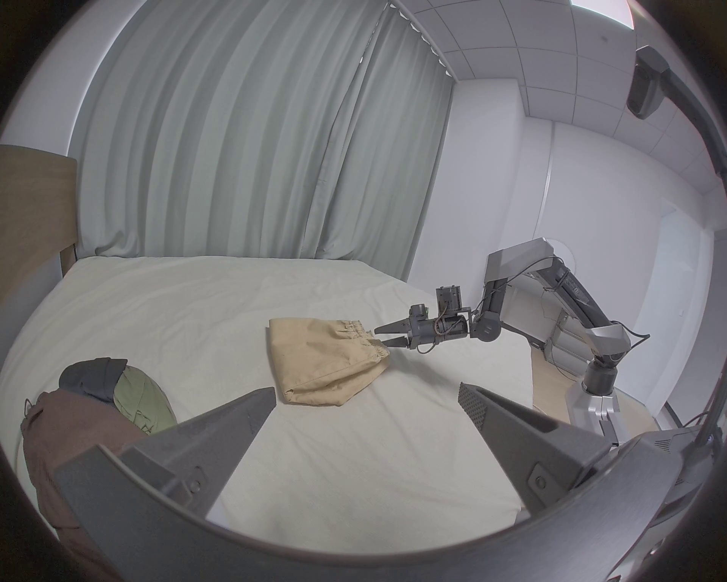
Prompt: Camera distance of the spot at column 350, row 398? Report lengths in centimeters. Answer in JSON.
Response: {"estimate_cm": 35.7}

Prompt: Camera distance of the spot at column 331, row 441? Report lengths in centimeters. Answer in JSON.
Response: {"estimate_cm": 26.7}

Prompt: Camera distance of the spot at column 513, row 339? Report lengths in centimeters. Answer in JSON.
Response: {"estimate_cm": 87.4}

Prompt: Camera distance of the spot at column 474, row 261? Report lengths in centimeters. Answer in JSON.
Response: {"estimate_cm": 200.7}

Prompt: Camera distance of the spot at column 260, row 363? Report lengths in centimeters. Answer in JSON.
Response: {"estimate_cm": 37.5}

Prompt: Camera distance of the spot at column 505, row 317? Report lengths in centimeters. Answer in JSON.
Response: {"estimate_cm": 221.1}

